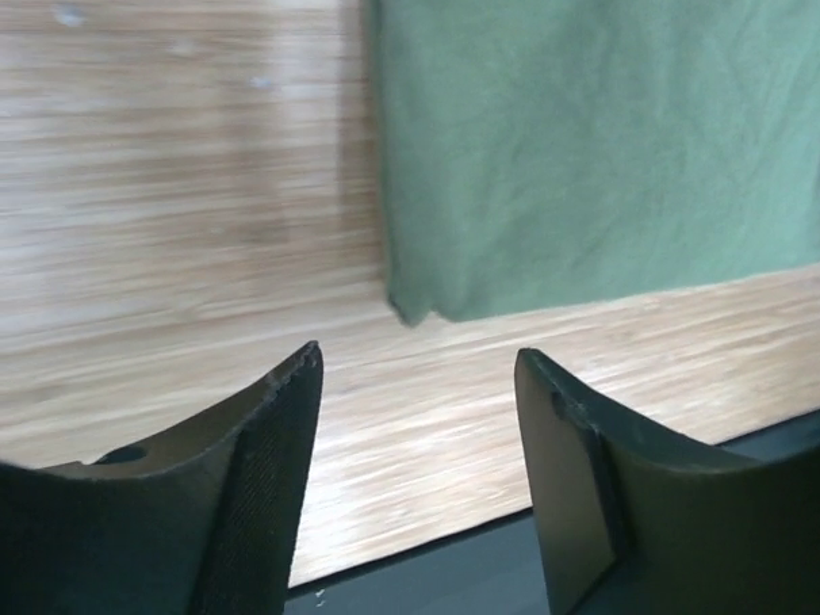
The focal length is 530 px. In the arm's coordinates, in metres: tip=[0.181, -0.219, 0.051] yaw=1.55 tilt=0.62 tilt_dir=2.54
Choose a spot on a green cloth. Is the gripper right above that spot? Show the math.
Green cloth: pixel (605, 130)
Spot straight below the gripper: (379, 305)
Gap right in the picture ≈ 0.085 m
Gap up in the picture ≈ 0.057 m
Picture right, in the arm's axes = (cos(yaw), sin(yaw)) = (cos(1.55), sin(1.55)) = (0.021, 1.000)
Picture up, in the arm's axes = (-sin(yaw), cos(yaw)) = (-1.000, 0.021)
Move = gap right * picture right + gap up * picture up = 0.085 * (0.021, 1.000) + 0.057 * (-1.000, 0.021) = (-0.055, 0.086) m
Goal = tip + move = (0.181, -0.219) + (-0.055, 0.086) = (0.126, -0.133) m
Distance to move = sqrt((-0.055)^2 + 0.086^2) = 0.102 m
Lined up (within 0.02 m)? 0.102 >= 0.02, so no
